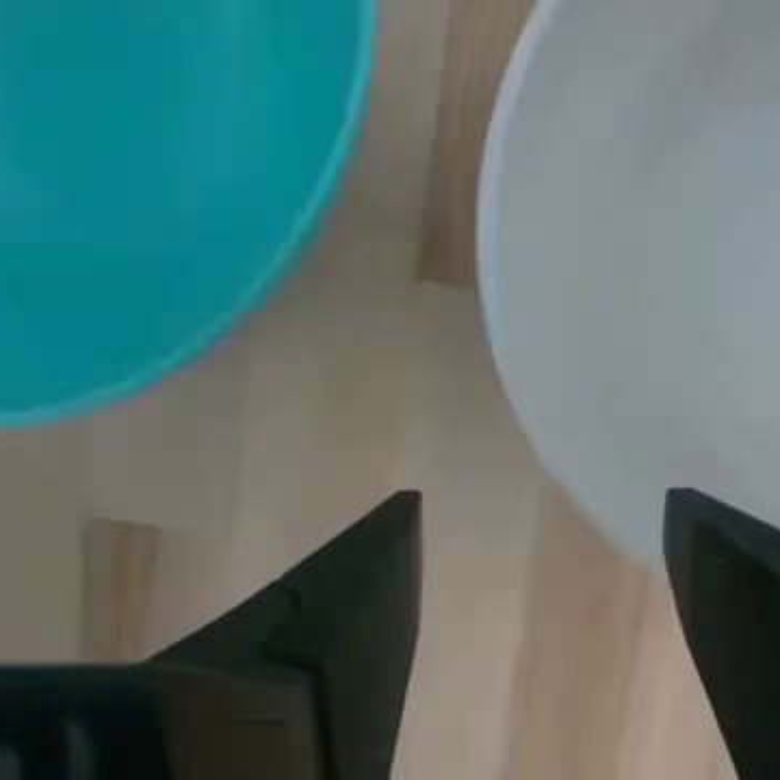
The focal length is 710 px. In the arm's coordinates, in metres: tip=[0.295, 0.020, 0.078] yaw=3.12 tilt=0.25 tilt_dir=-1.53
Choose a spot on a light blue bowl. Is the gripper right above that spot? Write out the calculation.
Light blue bowl: pixel (63, 159)
Going straight down, the gripper lands at: (520, 420)
Gap right in the picture ≈ -0.126 m
Gap up in the picture ≈ 0.071 m
Picture right, in the arm's axes = (cos(yaw), sin(yaw)) = (cos(3.12), sin(3.12)) = (-1.000, 0.022)
Picture up, in the arm's axes = (-sin(yaw), cos(yaw)) = (-0.022, -1.000)
Move = gap right · picture right + gap up · picture up = -0.126 · (-1.000, 0.022) + 0.071 · (-0.022, -1.000) = (0.124, -0.074) m
Goal = tip + move = (0.295, 0.020) + (0.124, -0.074) = (0.419, -0.054) m
Length of the move = √(0.124² + (-0.074)²) = 0.144 m
Lined up (within 0.02 m)? 0.144 ≥ 0.02, so no
